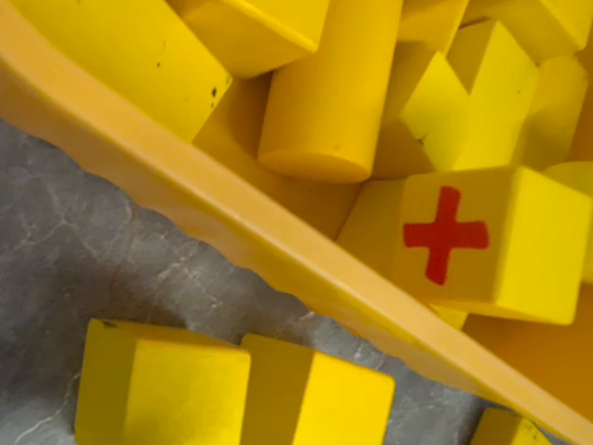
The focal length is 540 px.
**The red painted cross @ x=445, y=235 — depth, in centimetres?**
The distance from the camera to the red painted cross @ x=445, y=235 is 14.1 centimetres.

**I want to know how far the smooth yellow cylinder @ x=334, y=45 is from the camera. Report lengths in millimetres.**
The camera sees the smooth yellow cylinder @ x=334, y=45 at a depth of 146 millimetres.

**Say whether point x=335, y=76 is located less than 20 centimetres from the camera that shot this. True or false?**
true

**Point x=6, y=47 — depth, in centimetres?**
Point x=6, y=47 has a depth from the camera of 5.9 centimetres.

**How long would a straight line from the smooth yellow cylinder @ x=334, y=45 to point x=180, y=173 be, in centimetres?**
The distance from the smooth yellow cylinder @ x=334, y=45 to point x=180, y=173 is 8.4 centimetres.

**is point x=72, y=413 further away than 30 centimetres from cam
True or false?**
false

